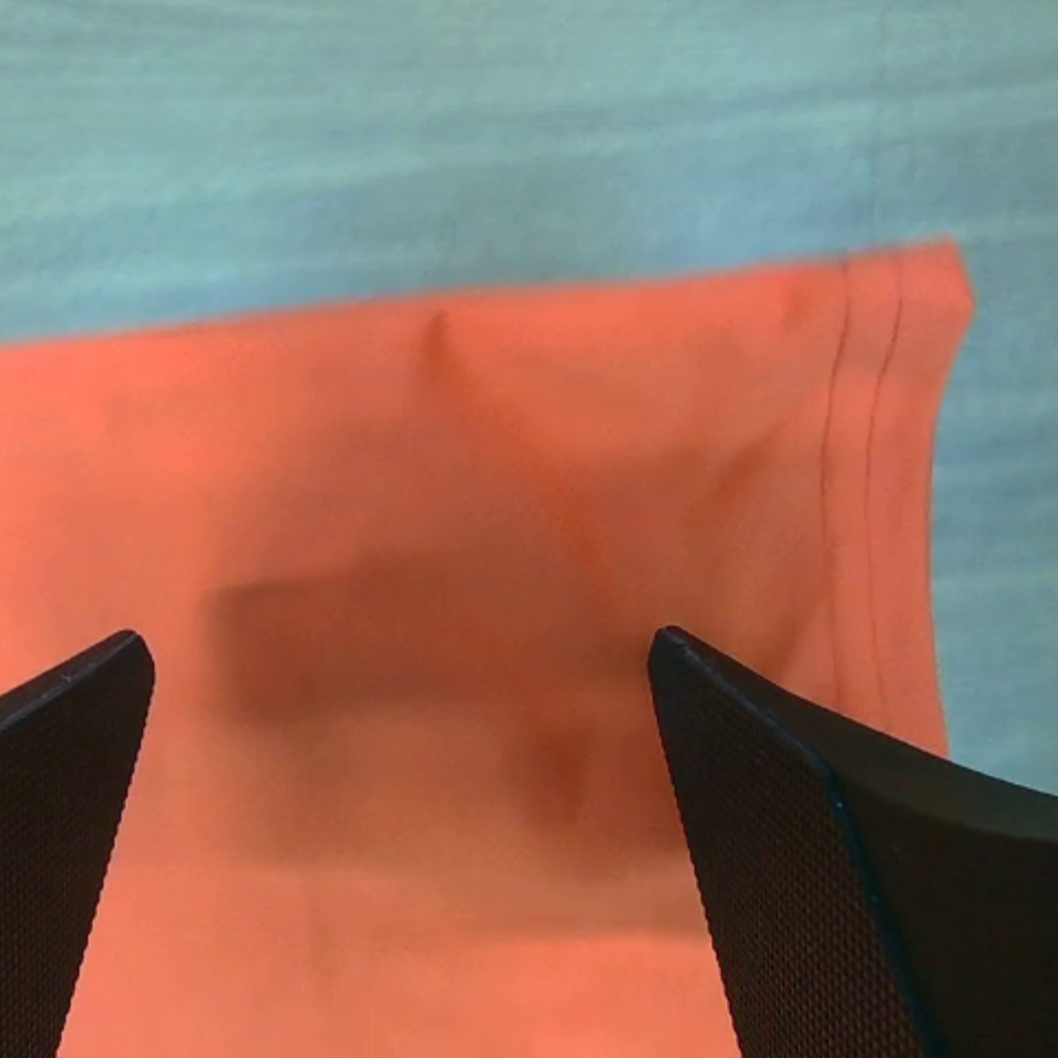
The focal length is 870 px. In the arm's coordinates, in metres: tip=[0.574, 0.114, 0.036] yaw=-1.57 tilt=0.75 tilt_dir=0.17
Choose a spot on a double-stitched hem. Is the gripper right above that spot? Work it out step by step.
Double-stitched hem: at (865, 488)
Where the gripper would land: (406, 630)
Gap right in the image ≈ 0.079 m
Gap up in the image ≈ 0.027 m
Image right, in the arm's axes = (cos(yaw), sin(yaw)) = (cos(-1.57), sin(-1.57)) = (0.001, -1.000)
Image up, in the arm's axes = (-sin(yaw), cos(yaw)) = (1.000, 0.001)
Move = gap right × image right + gap up × image up = 0.079 × (0.001, -1.000) + 0.027 × (1.000, 0.001) = (0.027, -0.079) m
New position = tip + move = (0.574, 0.114) + (0.027, -0.079) = (0.601, 0.035) m
Length of the move = √(0.027² + (-0.079)²) = 0.083 m
Lined up (within 0.02 m)? 0.083 ≥ 0.02, so no
